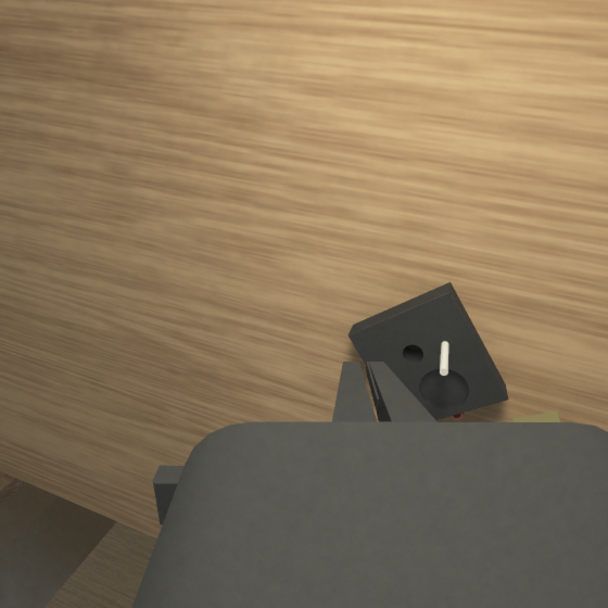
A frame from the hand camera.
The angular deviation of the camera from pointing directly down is 29°.
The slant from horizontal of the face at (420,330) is 0°.
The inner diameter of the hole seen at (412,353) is 0.015 meters.
